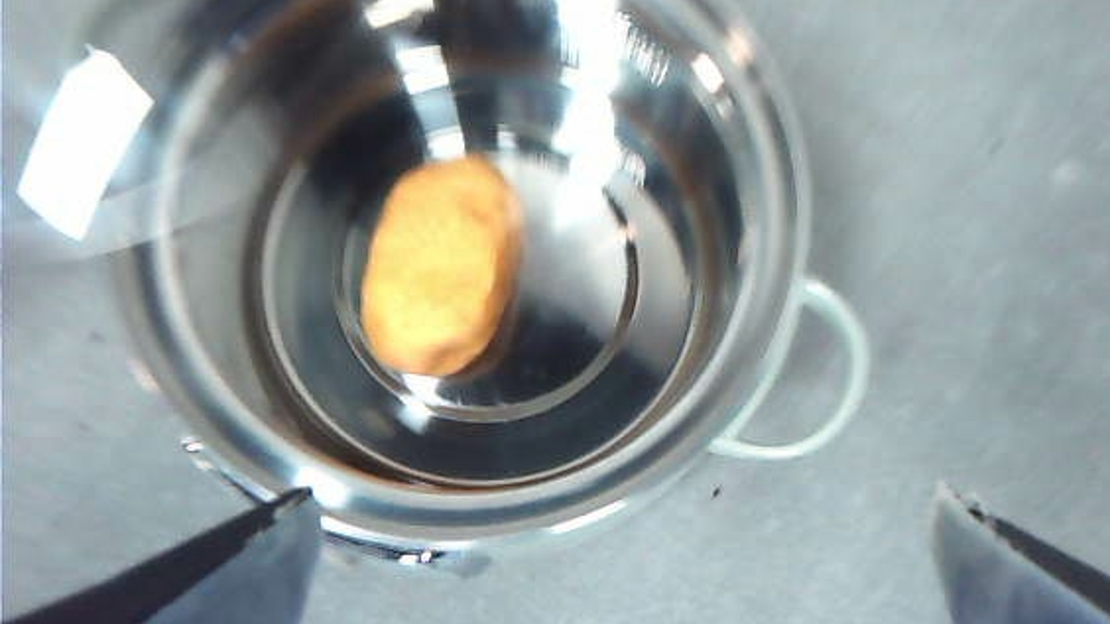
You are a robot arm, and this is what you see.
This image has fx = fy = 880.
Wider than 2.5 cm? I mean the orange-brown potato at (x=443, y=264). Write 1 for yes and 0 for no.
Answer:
1
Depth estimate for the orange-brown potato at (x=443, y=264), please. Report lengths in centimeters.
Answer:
32.8 cm or so.
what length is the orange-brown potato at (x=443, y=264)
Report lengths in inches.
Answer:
About 3.4 in, I think.
